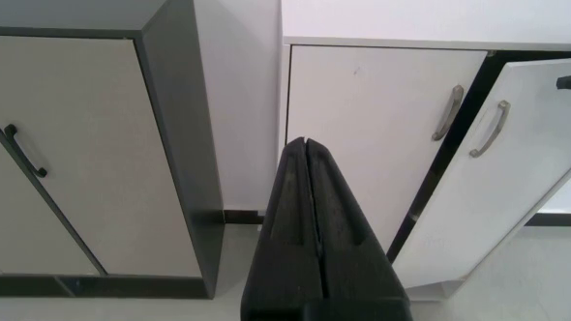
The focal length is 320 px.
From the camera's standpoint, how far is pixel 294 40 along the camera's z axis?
0.336m

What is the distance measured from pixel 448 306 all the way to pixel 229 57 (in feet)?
2.678

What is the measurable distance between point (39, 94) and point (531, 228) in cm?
126.1

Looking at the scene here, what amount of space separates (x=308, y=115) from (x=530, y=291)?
892 millimetres

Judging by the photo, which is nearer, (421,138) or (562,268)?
(421,138)

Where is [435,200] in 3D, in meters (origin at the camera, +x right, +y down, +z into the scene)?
(0.244, 0.066, 0.532)

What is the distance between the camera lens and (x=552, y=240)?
0.978 m

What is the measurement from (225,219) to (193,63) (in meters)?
0.540

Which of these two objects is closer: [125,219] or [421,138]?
[421,138]

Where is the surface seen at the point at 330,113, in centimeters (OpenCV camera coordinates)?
(5.4, -5.8, 40.1)

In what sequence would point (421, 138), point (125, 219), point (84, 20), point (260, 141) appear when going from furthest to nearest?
point (260, 141) > point (125, 219) > point (421, 138) > point (84, 20)

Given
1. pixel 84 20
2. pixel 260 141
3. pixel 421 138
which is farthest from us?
pixel 260 141

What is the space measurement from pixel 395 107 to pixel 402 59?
0.213 feet

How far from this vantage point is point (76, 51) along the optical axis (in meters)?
0.342

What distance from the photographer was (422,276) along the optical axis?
738 millimetres

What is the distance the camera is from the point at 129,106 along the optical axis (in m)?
0.389

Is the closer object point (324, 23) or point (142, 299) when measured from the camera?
point (324, 23)

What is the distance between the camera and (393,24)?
37.1 centimetres

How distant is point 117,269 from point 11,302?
354mm

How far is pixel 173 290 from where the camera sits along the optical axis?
77.2 centimetres

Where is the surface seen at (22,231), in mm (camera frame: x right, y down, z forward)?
(-498, 135, 592)

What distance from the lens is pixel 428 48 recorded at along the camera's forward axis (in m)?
0.347

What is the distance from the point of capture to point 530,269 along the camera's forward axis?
3.005 ft
